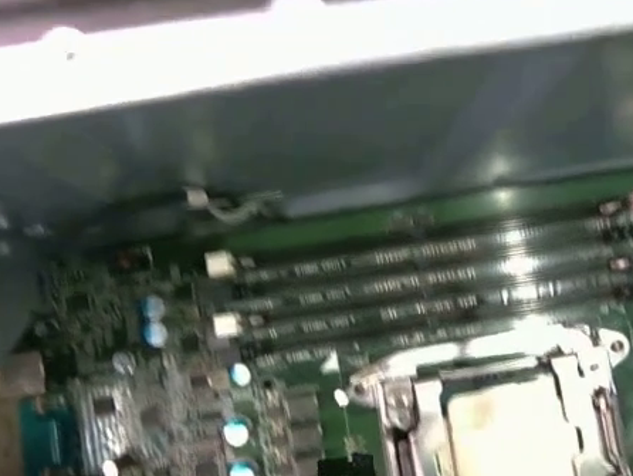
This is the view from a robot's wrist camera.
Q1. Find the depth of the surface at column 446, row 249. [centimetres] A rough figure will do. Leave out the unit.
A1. 20

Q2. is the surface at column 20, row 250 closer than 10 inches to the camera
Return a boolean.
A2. true

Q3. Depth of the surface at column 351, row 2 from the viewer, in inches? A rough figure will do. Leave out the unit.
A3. 2

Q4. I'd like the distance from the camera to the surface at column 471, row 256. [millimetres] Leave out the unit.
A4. 203

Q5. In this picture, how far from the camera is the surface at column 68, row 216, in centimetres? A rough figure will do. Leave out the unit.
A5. 15

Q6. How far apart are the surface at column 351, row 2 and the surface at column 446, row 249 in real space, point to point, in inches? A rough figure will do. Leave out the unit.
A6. 6

